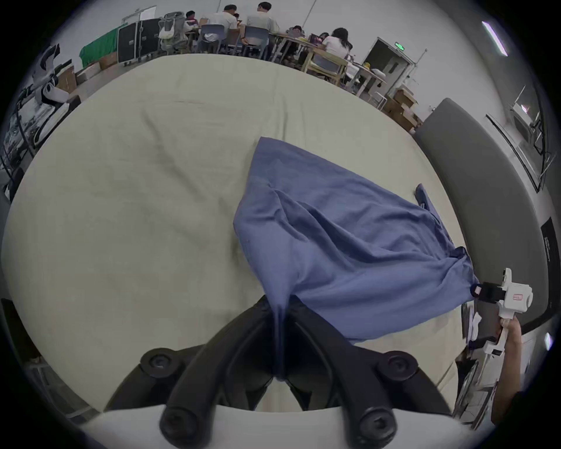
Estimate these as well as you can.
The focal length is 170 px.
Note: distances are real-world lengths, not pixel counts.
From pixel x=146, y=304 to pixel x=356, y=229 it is 0.283 metres.
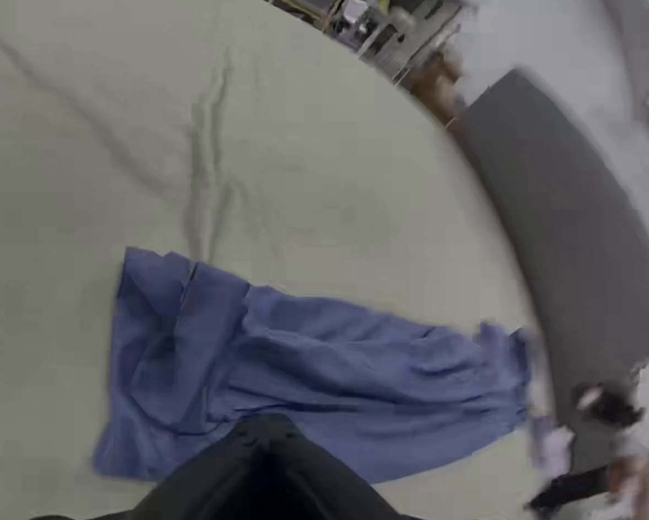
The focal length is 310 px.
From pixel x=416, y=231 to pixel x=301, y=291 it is 0.290 metres.
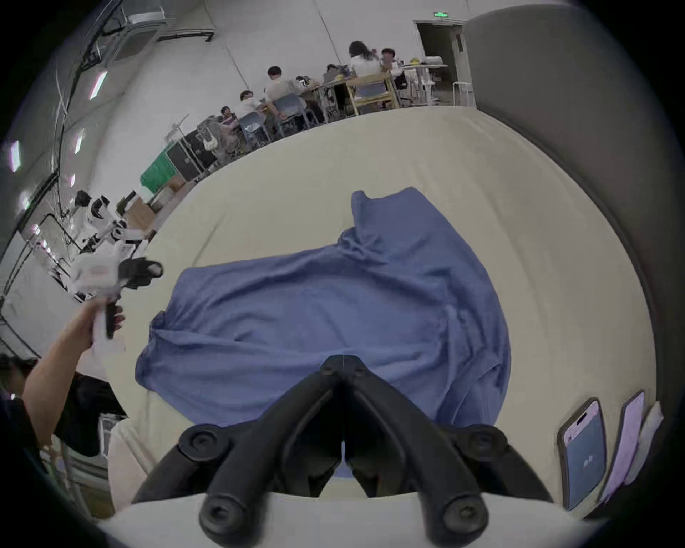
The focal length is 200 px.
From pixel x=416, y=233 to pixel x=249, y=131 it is 3.788 metres.
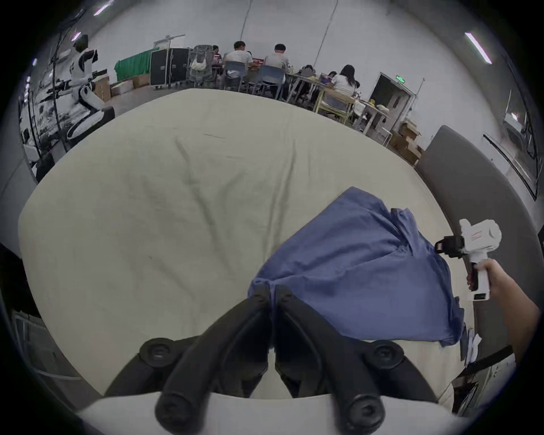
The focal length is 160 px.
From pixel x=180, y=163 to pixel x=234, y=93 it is 0.990 metres.
